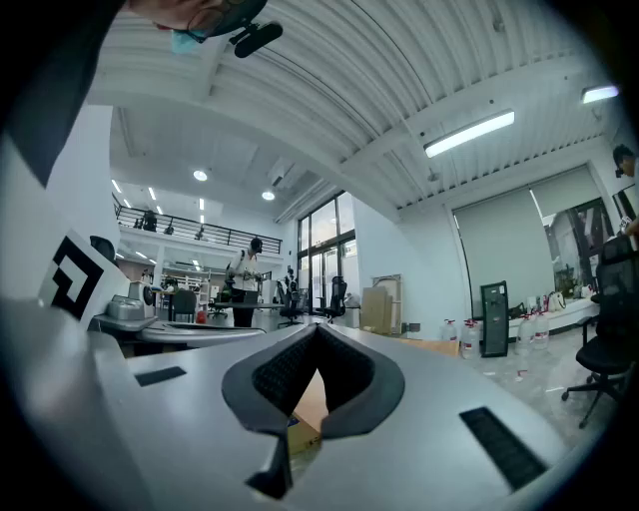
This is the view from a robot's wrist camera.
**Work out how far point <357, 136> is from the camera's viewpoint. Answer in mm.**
Approximately 1545 mm.

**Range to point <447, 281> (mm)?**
Around 2208 mm.

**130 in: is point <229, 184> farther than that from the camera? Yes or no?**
yes

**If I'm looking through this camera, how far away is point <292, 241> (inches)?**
273.9 in, roughly.

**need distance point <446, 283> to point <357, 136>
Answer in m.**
I get 2.781 m.

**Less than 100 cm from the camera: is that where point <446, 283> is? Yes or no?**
no

